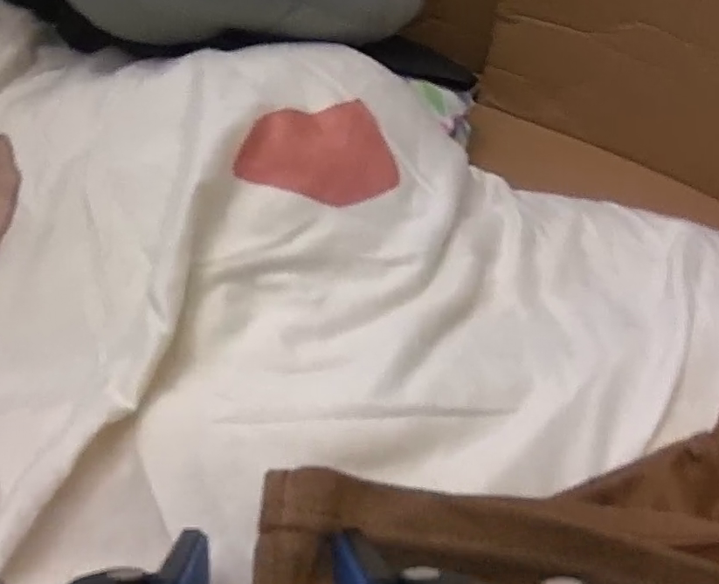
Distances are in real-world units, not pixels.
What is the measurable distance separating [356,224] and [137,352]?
0.102 metres

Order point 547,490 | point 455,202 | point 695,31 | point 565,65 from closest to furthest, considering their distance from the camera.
point 547,490, point 455,202, point 695,31, point 565,65

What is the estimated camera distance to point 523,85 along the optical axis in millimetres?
511

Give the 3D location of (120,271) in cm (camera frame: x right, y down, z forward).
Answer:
(-8.2, -0.8, 21.2)

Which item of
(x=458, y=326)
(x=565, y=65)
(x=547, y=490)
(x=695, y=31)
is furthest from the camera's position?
(x=565, y=65)

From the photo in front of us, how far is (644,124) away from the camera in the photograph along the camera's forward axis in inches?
18.98

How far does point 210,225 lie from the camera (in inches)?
9.00

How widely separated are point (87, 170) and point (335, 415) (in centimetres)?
13.4

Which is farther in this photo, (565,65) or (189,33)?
(565,65)

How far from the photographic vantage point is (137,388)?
0.187 metres

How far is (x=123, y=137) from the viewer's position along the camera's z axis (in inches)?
9.48

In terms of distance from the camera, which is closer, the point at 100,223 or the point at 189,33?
the point at 100,223

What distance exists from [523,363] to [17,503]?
0.184 m

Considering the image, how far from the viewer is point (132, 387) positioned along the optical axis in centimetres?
18.7

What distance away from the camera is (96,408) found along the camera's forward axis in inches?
6.95

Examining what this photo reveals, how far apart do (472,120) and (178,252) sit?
1.135 feet

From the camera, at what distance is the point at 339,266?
0.244 metres

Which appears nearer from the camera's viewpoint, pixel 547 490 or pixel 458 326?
pixel 547 490

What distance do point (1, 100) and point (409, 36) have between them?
35.9cm

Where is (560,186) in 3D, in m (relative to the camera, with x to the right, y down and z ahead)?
(0.143, -0.077, 0.438)

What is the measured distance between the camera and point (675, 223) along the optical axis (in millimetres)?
352

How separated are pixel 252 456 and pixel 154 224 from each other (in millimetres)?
91

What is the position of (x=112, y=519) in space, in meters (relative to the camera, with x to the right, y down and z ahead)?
(-0.067, 0.062, 0.158)
